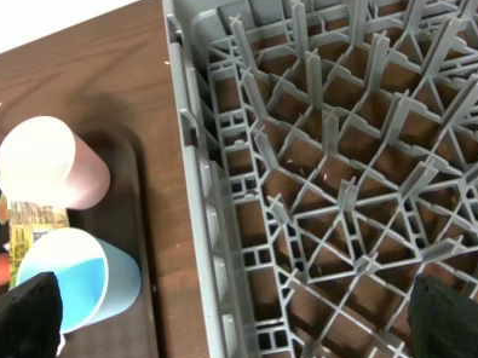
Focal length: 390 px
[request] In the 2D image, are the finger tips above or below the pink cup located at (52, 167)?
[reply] below
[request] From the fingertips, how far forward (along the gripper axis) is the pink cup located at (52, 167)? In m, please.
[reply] 0.265 meters
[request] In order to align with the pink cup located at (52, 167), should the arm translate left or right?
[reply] left
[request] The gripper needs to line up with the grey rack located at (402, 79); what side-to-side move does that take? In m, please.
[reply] 0.149 meters to the right
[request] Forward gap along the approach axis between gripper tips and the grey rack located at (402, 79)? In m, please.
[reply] 0.296 meters
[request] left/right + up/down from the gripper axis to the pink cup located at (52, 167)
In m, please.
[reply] 0.181 meters to the left and 0.087 meters down
